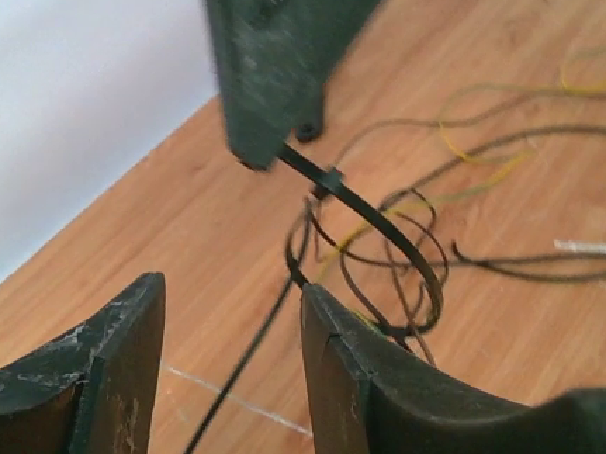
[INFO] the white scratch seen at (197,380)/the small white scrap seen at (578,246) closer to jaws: white scratch
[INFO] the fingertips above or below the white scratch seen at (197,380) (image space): above
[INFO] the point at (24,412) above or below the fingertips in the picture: below
